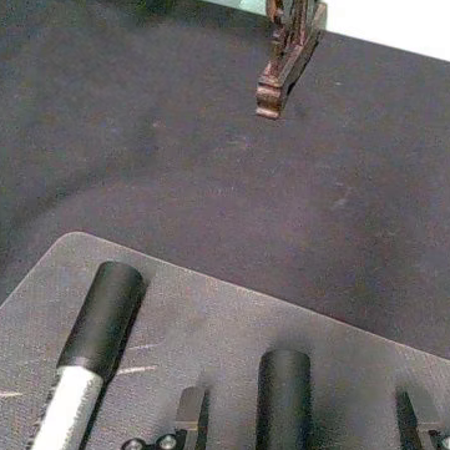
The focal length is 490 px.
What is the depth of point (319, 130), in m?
0.28
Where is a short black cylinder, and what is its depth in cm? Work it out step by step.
Pixel: (283, 415)
Opposite edges: (255, 427), (309, 429)
Size in pixels = sqrt((309 - 255)^2 + (429 - 427)^2) = 54 px
Physical size ≈ 1.8 cm
Distance = focal length * physical size / size in pixels = 490 * 1.8 / 54 = 16.3 cm
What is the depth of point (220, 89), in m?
0.30
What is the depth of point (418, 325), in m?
0.21
